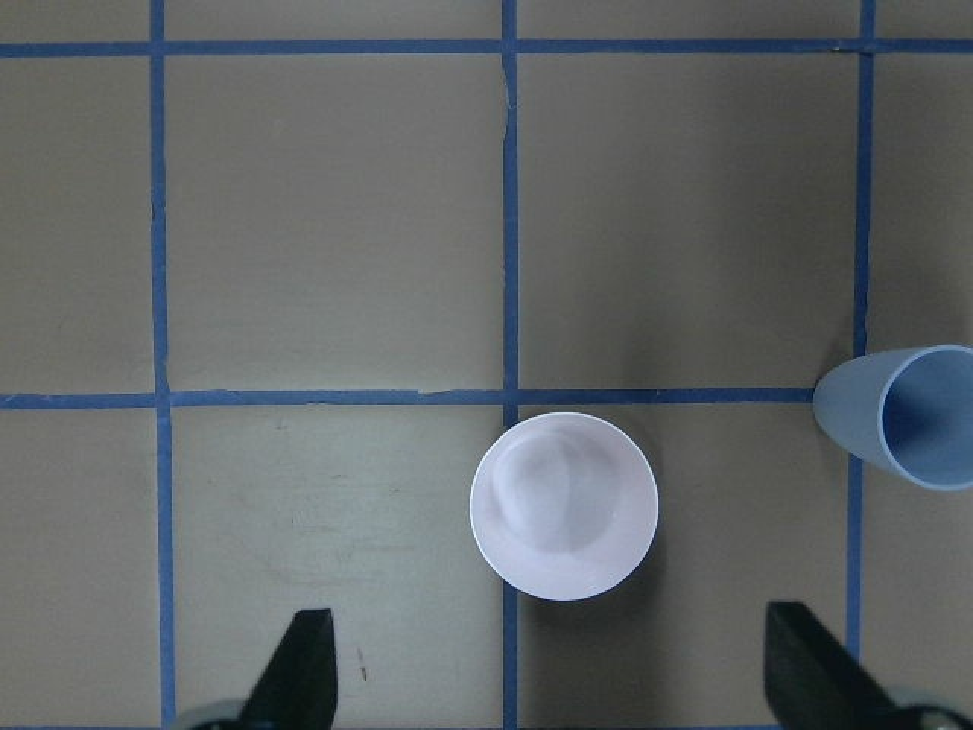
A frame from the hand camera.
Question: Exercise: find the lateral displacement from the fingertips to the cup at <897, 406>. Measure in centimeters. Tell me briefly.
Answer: About 25.7 cm to the right, I think.

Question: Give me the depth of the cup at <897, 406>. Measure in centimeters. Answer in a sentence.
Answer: It's about 47.0 cm away.

